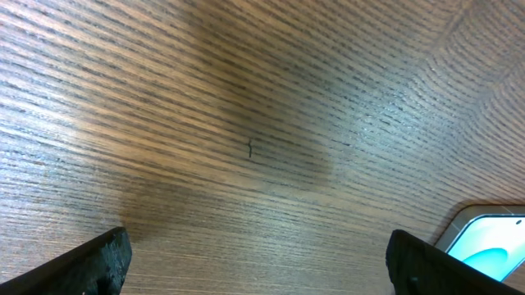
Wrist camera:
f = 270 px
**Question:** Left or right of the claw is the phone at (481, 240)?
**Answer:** That's right.

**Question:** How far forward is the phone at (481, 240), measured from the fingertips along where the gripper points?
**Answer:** 3.7 cm in the pointing direction.

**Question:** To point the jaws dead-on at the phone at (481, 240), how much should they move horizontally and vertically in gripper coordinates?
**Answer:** Move 12.1 cm to the right and 3.6 cm down.

